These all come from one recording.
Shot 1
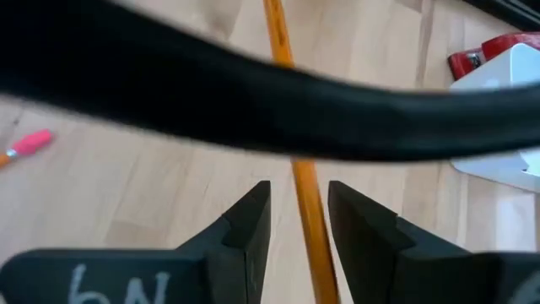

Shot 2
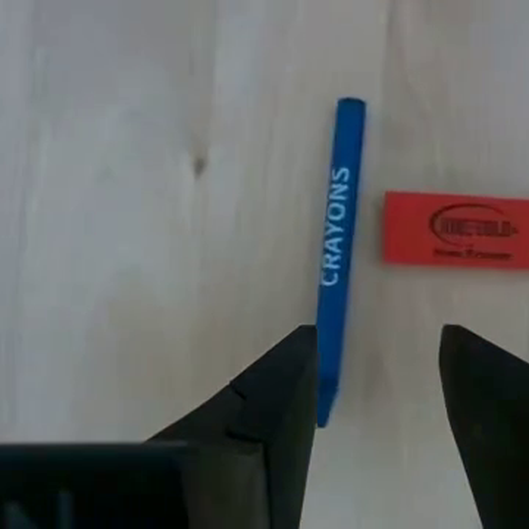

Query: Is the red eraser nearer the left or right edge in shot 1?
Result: left
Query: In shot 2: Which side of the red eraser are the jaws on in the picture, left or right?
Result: left
